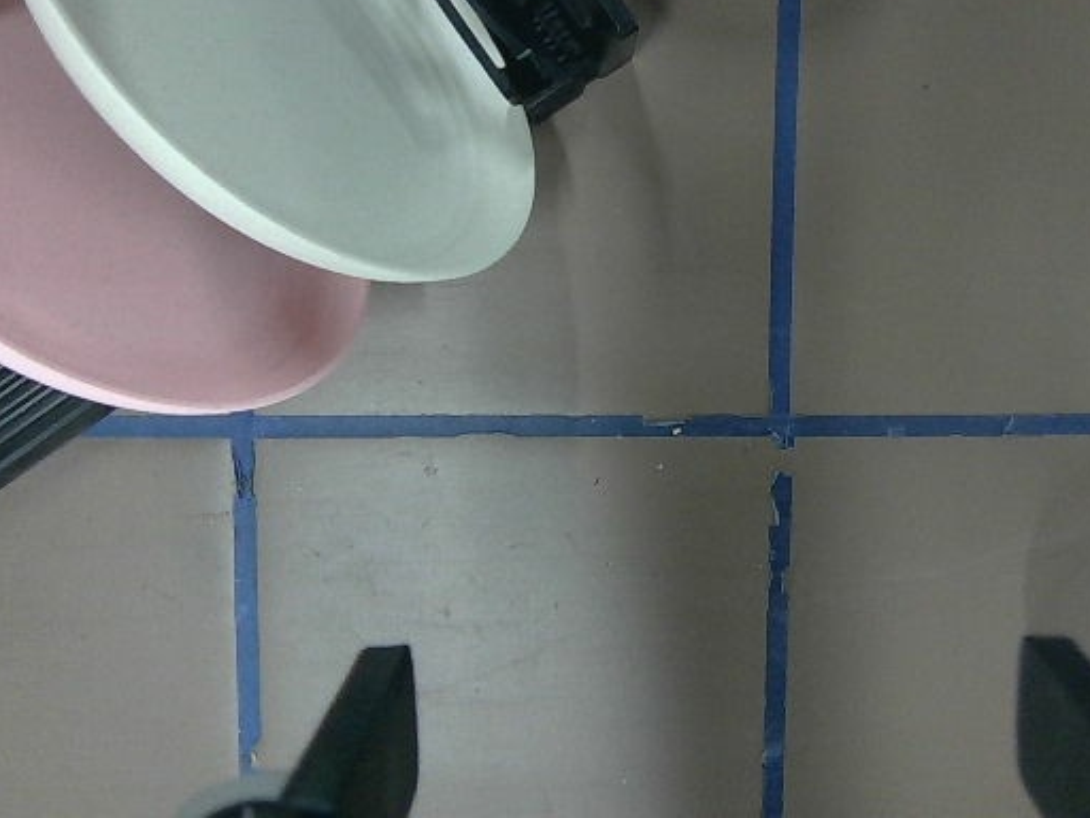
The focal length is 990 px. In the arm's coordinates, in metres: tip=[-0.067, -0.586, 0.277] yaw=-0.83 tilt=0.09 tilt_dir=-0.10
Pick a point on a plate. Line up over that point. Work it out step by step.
Plate: at (94, 280)
Where the gripper would land: (621, 405)
Offset right in the image ≈ -0.173 m
Offset up in the image ≈ 0.063 m
Image right, in the arm's axes = (cos(yaw), sin(yaw)) = (cos(-0.83), sin(-0.83)) = (0.675, -0.738)
Image up, in the arm's axes = (-sin(yaw), cos(yaw)) = (0.738, 0.675)
Move = offset right × image right + offset up × image up = -0.173 × (0.675, -0.738) + 0.063 × (0.738, 0.675) = (-0.070, 0.170) m
Target = tip + move = (-0.067, -0.586) + (-0.070, 0.170) = (-0.137, -0.416) m
Length of the move = √((-0.070)² + 0.170²) = 0.184 m
Already lined up (within 0.02 m)? 0.184 ≥ 0.02, so no
